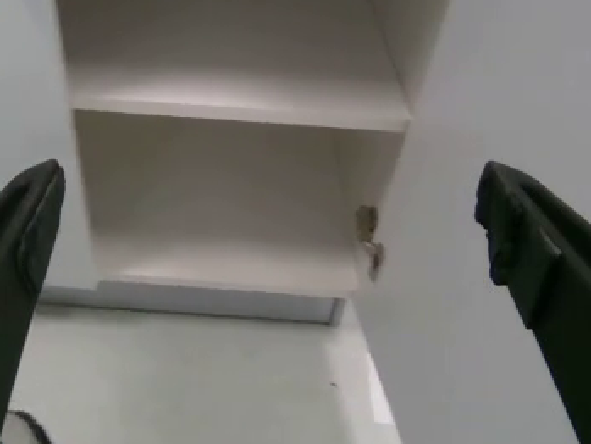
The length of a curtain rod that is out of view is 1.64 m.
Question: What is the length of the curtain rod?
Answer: It is 1.64 m.

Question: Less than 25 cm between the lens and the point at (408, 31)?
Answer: nope

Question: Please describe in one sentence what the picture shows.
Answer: The picture shows an open white cupboard with empty shelves above a pale floor, with dark gripper fingers visible at the left and right edges.

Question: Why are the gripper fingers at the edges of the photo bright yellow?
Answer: The gripper fingers are not bright yellow; they are black.

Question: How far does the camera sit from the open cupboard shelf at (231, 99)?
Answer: 58.8 cm, roughly.

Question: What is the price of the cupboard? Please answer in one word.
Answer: Unknown.

